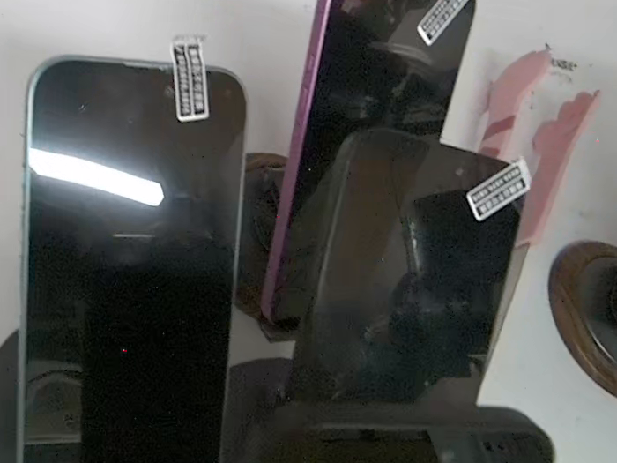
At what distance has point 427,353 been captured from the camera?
0.763ft

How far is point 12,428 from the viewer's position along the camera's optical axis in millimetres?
231

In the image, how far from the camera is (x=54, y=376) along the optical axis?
0.174 meters

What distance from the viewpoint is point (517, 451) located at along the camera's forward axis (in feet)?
0.488

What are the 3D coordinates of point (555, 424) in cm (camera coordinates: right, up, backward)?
(12.5, -9.7, -38.0)

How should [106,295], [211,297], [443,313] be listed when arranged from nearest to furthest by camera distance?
[106,295]
[211,297]
[443,313]

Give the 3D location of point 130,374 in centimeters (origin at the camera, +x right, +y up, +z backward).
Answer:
(-5.8, -4.4, -18.8)

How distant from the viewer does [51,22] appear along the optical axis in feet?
1.046

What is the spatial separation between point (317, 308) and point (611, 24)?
18.51 inches

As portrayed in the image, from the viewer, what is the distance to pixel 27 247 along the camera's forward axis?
0.532ft

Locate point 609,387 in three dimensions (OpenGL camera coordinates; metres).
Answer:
(0.160, -0.082, -0.406)

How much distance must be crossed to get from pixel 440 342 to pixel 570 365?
19.8 cm

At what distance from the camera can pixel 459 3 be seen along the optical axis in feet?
0.864

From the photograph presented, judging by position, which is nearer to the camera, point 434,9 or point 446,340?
point 446,340

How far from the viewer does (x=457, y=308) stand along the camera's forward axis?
0.236m

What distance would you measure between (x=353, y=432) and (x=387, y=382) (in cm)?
10.0

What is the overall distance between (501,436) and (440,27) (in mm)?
167

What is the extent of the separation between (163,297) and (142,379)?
0.027m

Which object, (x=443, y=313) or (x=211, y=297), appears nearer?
(x=211, y=297)

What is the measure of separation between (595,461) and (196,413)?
0.262 meters

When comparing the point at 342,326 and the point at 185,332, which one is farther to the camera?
the point at 342,326

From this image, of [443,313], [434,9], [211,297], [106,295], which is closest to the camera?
[106,295]

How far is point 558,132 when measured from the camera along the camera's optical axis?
45.4 centimetres
